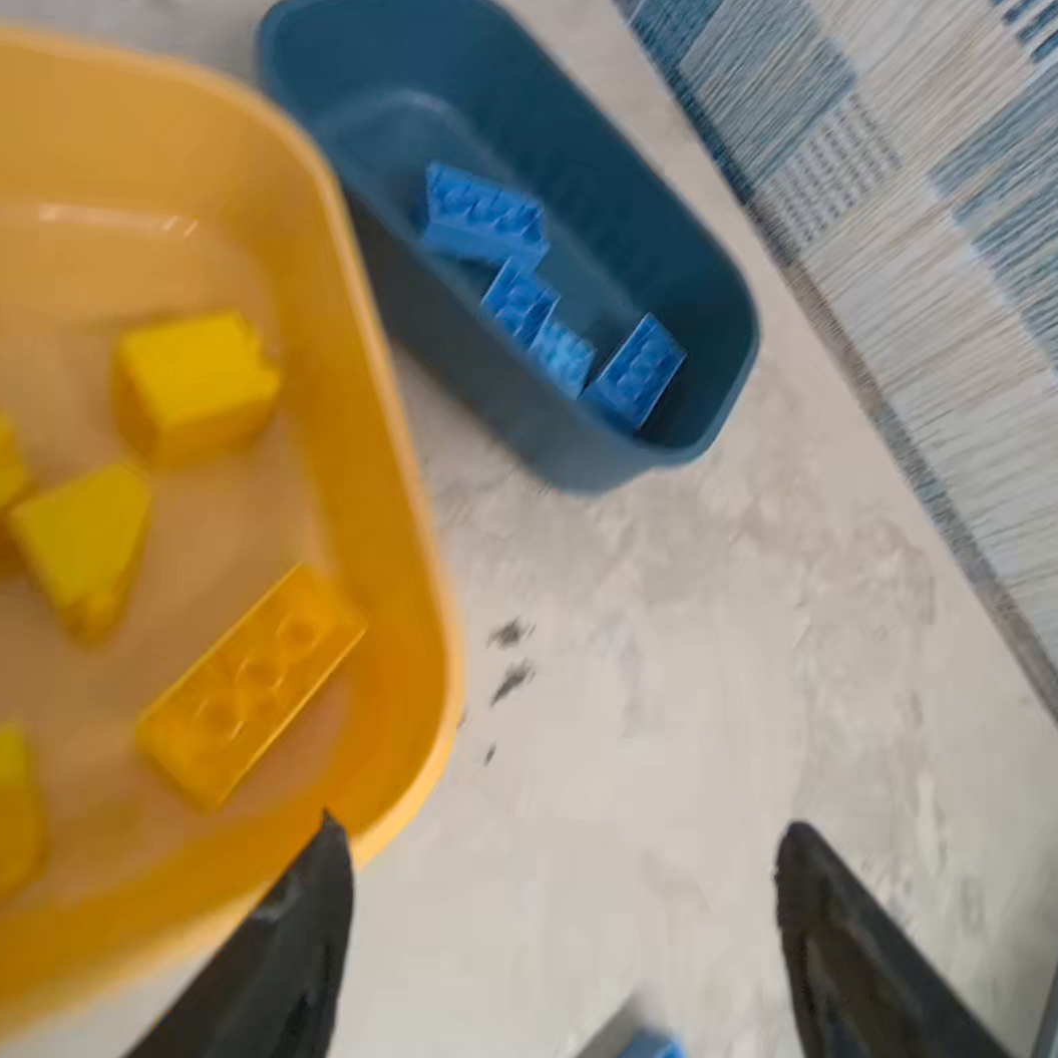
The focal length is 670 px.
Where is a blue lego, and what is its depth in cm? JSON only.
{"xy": [483, 223], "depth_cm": 33.9}
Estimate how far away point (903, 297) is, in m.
0.53
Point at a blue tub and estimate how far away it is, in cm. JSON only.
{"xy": [403, 68], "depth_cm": 35.6}
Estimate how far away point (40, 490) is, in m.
0.21
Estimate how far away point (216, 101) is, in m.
0.24
